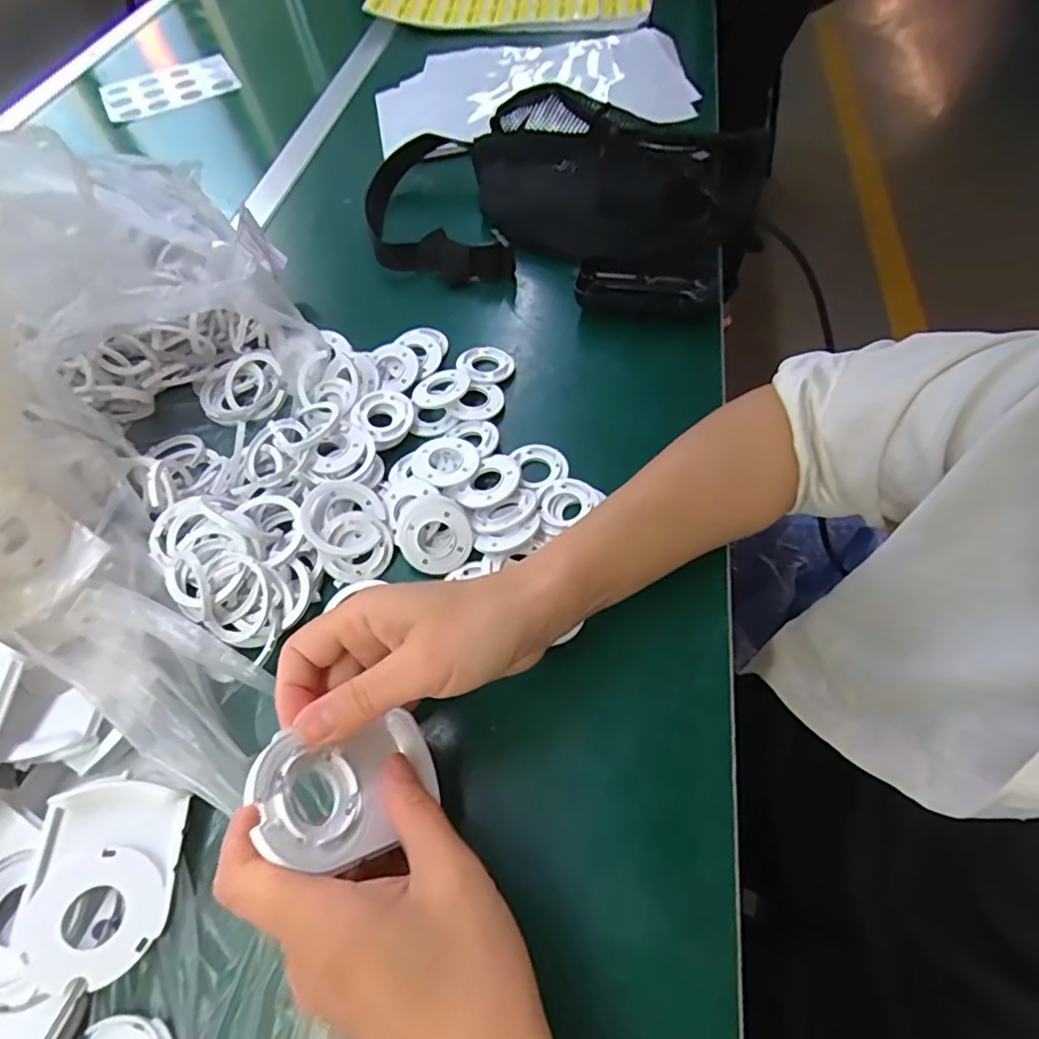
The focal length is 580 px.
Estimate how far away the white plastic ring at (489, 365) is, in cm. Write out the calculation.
Endpoints: (455, 363), (515, 367)
Actual size ~ 4.7 cm
Size in pixels = sqrt((515 - 455)**2 + (367 - 363)**2) = 60 px
Depth = focal length * actual size / size in pixels = 580 * 4.7 / 60 = 45.4 cm
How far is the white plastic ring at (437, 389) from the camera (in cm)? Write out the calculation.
Endpoints: (415, 405), (467, 374)
Actual size ~ 4.6 cm
Size in pixels = sqrt((467 - 415)**2 + (405 - 374)**2) = 61 px
Depth = focal length * actual size / size in pixels = 580 * 4.6 / 61 = 43.7 cm
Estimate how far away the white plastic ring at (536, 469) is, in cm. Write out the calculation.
Endpoints: (521, 479), (566, 458)
Actual size ~ 3.4 cm
Size in pixels = sqrt((566 - 521)**2 + (479 - 458)**2) = 50 px
Depth = focal length * actual size / size in pixels = 580 * 3.4 / 50 = 39.4 cm
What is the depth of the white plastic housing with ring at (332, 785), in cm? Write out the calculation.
Endpoints: (243, 801), (434, 763)
Actual size ~ 8.1 cm
Size in pixels = sqrt((434 - 243)**2 + (801 - 763)**2) = 195 px
Depth = focal length * actual size / size in pixels = 580 * 8.1 / 195 = 24.1 cm
